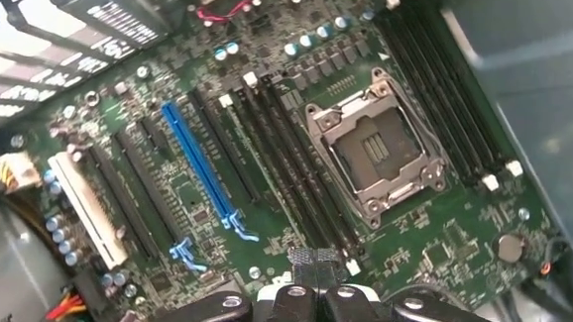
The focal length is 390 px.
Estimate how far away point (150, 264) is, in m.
0.28
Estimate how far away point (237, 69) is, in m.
0.28
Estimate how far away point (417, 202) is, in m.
0.29
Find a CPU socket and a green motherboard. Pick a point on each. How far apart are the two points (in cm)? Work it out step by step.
CPU socket: at (384, 151), depth ≈ 28.9 cm
Green motherboard: at (207, 144), depth ≈ 28.2 cm
Offset in the image plane ≈ 12.9 cm
Depth offset = 28.9 − 28.2 = 0.7 cm
Distance = √(offset in the image plane² + depth offset²) = √(12.9² + 0.7²) = 12.9 cm
